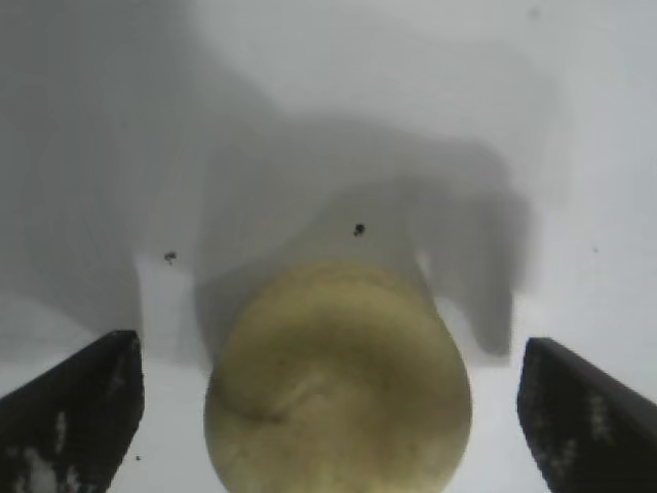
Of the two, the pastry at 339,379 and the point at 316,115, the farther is the point at 316,115.
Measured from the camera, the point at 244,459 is 10.5 cm away.
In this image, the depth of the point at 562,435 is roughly 10.4 cm.
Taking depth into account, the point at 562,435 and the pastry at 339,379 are 4.5 cm apart.
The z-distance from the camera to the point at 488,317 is 13.9 cm.
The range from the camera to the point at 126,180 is 13.1 cm.
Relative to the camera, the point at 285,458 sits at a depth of 10.4 cm.
